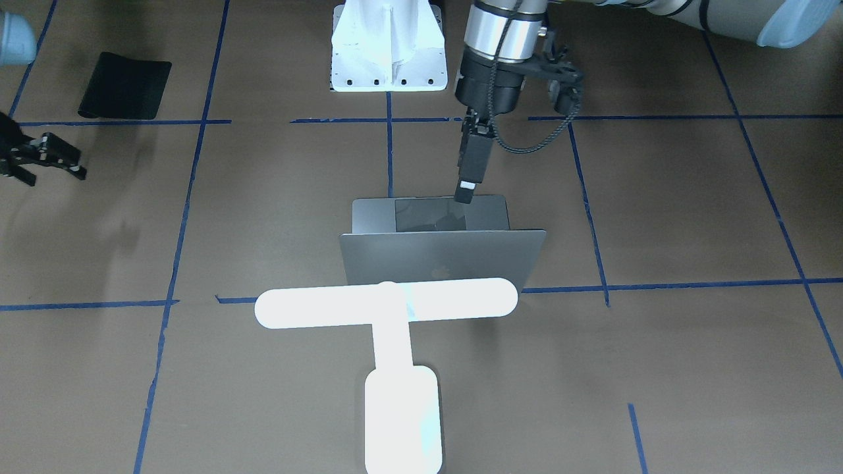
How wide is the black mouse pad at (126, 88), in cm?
14.8
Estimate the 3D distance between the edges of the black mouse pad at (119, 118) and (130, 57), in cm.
16.1
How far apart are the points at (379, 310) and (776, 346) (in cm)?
78.1
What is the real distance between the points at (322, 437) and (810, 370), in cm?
86.3
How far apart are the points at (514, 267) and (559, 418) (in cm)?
26.5
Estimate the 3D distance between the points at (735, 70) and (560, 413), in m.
0.96
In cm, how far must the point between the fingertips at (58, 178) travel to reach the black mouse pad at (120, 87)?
31.7
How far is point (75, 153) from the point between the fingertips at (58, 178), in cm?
8.9
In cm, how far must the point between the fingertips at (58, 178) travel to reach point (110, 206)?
11.0
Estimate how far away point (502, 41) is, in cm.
44.7
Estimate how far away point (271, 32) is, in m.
1.09
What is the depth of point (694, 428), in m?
0.76
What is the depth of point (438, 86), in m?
1.03
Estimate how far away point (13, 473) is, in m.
0.70
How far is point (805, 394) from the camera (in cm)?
79.2
